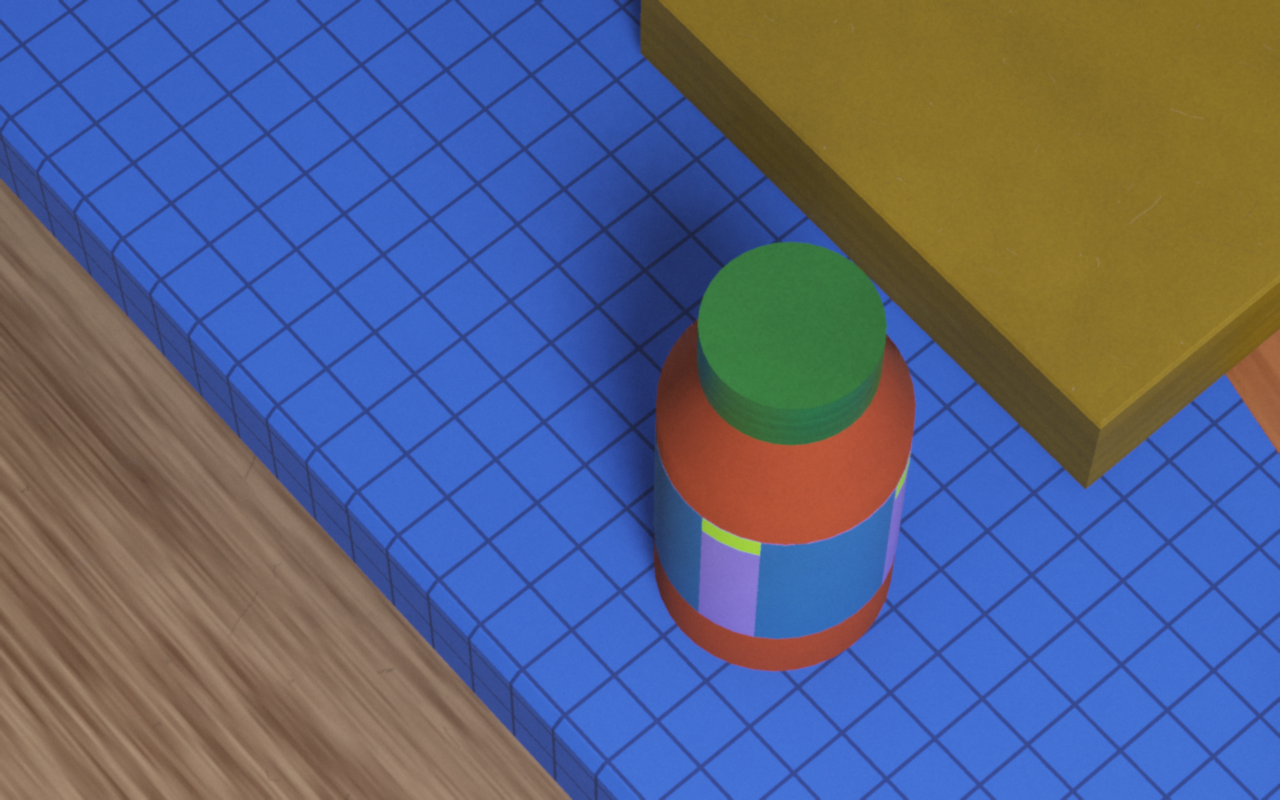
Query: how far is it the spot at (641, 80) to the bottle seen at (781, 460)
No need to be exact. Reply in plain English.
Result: 14 cm
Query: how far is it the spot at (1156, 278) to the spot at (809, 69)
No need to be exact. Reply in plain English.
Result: 7 cm
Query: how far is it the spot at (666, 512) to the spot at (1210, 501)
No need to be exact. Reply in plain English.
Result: 11 cm
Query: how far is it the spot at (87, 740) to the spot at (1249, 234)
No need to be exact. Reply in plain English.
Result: 92 cm
